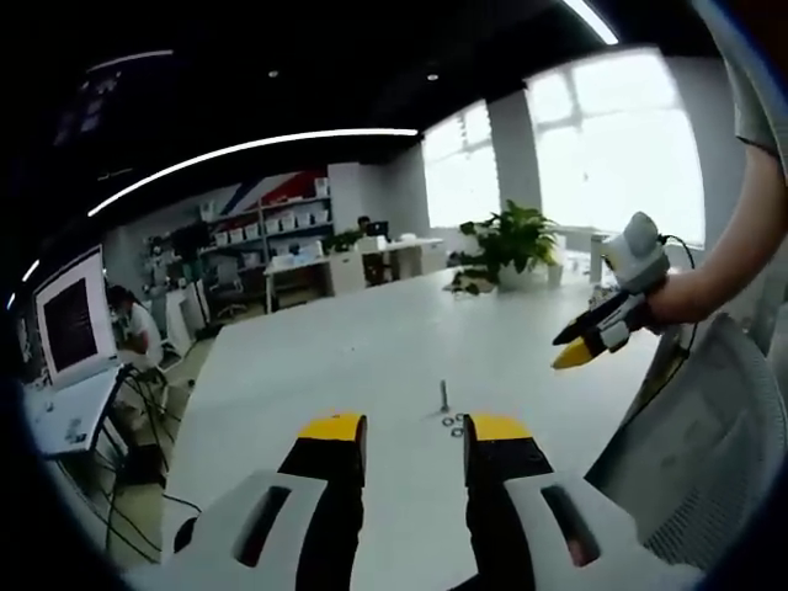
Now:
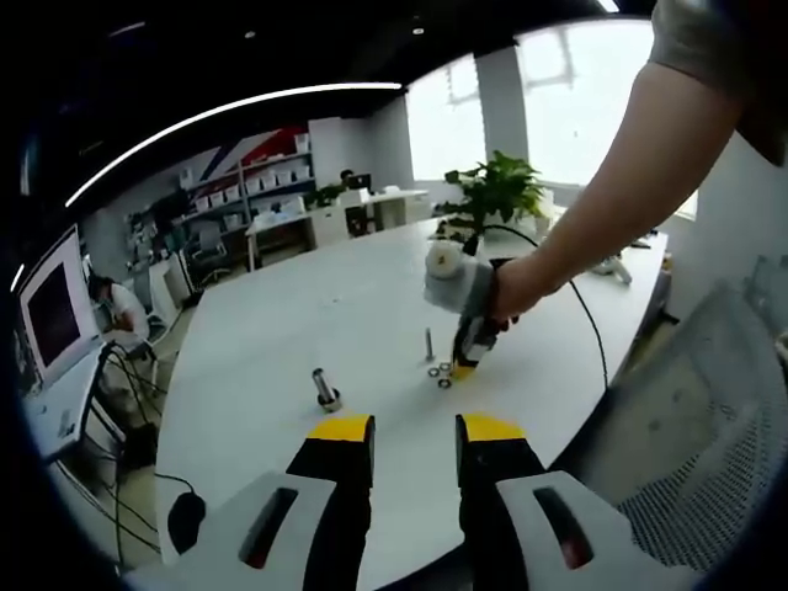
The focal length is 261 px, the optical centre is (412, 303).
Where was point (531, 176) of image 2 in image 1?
[544, 224]
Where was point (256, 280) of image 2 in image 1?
[273, 320]
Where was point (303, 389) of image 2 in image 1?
hidden
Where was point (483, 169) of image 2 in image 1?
[497, 219]
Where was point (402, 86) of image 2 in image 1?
[418, 133]
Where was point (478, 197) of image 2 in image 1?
[492, 248]
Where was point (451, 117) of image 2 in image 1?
[465, 165]
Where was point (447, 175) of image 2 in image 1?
[462, 226]
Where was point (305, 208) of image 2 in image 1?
[324, 252]
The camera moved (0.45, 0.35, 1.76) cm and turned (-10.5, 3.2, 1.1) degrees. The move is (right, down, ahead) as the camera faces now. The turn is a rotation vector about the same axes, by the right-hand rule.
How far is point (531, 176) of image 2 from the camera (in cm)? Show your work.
Same point in image 1: (544, 224)
Lens distortion: too large to triangulate
Depth ≈ 83.3 cm
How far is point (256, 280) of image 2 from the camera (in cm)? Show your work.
Same point in image 1: (273, 320)
Lens distortion: too large to triangulate
Depth ≈ 86.8 cm
